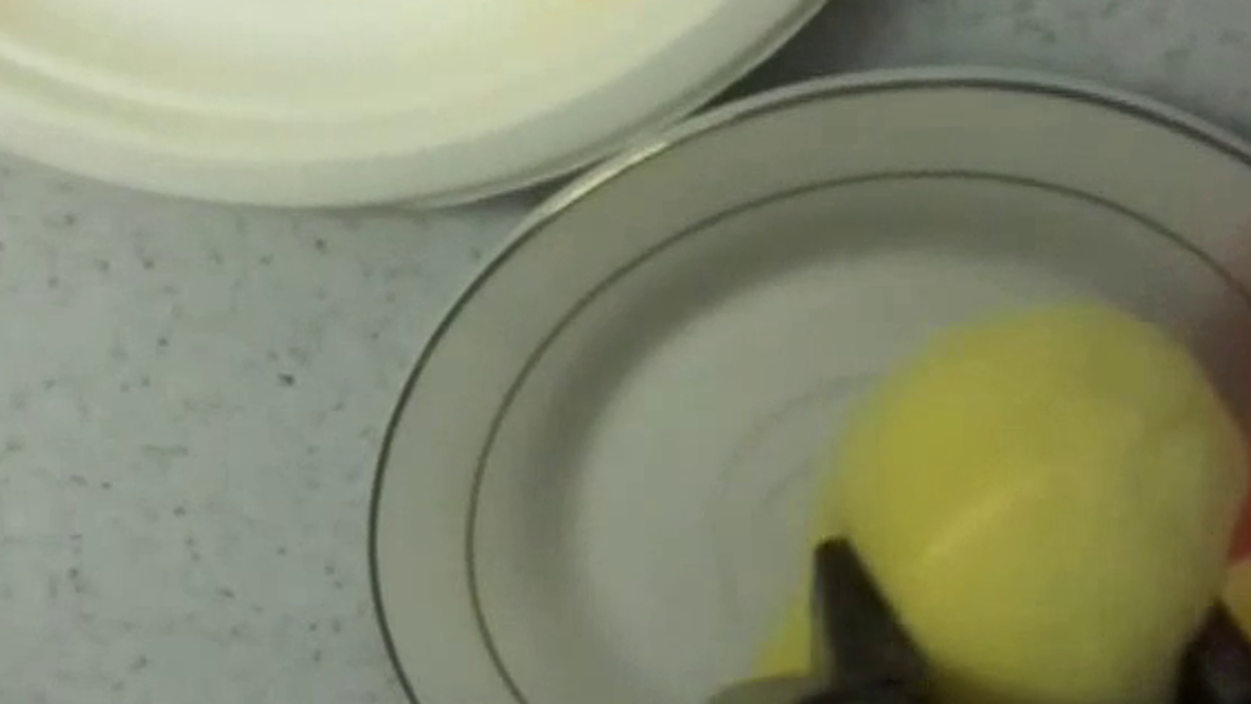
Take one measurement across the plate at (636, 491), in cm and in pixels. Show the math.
True span: about 13.4 cm
Edge pixels: (377, 609), (1197, 119)
Span in pixels = sqrt((1197 - 377)^2 + (609 - 119)^2) = 955 px
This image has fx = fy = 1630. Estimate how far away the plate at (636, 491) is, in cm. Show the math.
Distance from the camera = focal length * true span / span in pixels = 1630 * 13.4 / 955 = 22.9 cm
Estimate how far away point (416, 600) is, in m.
0.244
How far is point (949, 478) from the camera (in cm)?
14.9
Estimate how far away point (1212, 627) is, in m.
0.147
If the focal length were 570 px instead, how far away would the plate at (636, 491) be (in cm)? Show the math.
Distance from the camera = focal length * true span / span in pixels = 570 * 13.4 / 955 = 8.0 cm
